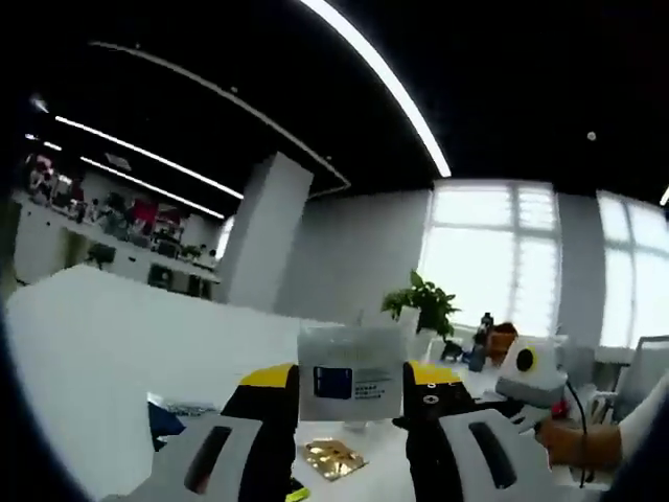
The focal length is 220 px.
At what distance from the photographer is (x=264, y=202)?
2851 millimetres

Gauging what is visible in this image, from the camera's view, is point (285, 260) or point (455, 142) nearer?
point (455, 142)

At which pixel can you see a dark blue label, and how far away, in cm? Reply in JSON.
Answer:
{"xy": [346, 374], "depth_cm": 11.1}

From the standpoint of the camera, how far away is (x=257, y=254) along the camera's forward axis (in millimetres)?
2854

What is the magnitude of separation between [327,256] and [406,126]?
2264 millimetres

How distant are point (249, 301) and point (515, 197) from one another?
3.723m

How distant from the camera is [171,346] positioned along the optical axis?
285 mm

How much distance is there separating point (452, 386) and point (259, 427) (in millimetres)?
78

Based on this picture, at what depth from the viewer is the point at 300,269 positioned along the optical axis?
3.838 m

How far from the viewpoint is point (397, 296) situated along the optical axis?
3.464ft

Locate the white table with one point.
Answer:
[125, 356]

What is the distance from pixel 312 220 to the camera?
159.46 inches

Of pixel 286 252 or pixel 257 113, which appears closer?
pixel 257 113

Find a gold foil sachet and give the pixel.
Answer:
[332, 458]

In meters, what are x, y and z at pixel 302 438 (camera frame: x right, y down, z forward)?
(-0.049, 0.207, 0.196)

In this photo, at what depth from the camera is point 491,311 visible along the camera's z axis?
6.435ft

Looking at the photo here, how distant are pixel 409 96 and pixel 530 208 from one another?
188.8cm

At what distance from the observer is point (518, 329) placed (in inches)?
67.22

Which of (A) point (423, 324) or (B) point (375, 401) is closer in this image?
(B) point (375, 401)

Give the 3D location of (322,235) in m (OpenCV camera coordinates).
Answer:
(-0.373, -0.454, 3.759)
